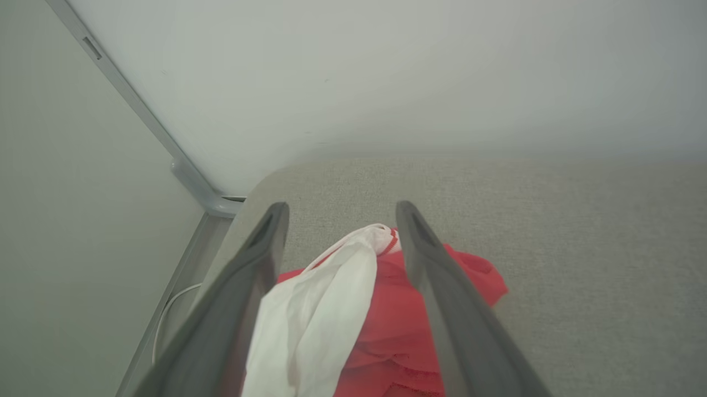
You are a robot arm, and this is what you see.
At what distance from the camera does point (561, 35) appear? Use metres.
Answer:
0.328
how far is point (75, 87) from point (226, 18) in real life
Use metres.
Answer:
0.276
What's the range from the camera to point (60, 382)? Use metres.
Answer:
0.419
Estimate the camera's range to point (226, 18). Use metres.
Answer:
0.387
